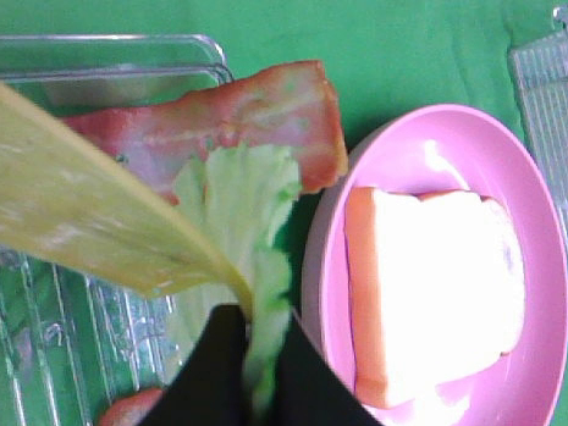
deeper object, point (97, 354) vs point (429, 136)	Point (429, 136).
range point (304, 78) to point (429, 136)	167 millimetres.
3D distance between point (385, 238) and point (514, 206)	136 millimetres.
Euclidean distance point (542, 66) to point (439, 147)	161 millimetres.
